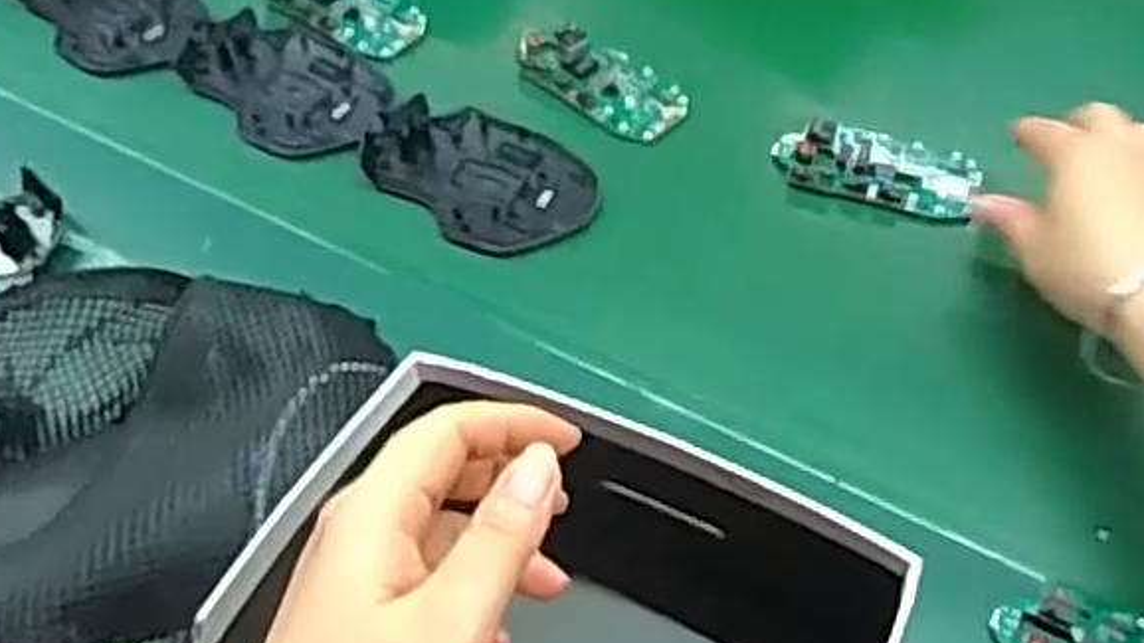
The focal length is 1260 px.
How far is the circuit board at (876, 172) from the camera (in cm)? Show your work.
Opposite edges: (772, 145), (977, 198)
Physical size ≈ 10.3 cm
Apparent size = √((977 − 772)² + (198 − 145)²) = 212 px
Depth = focal length × physical size / apparent size = 1260 × 10.3 / 212 = 61.2 cm
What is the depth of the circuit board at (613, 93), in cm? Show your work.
Opposite edges: (521, 36), (680, 128)
Physical size ≈ 9.5 cm
Apparent size = √((680 − 521)² + (128 − 36)²) = 184 px
Depth = focal length × physical size / apparent size = 1260 × 9.5 / 184 = 65.1 cm
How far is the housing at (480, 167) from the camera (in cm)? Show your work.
Opposite edges: (363, 141), (591, 226)
Physical size ≈ 11.8 cm
Apparent size = √((591 − 363)² + (226 − 141)²) = 243 px
Depth = focal length × physical size / apparent size = 1260 × 11.8 / 243 = 61.2 cm
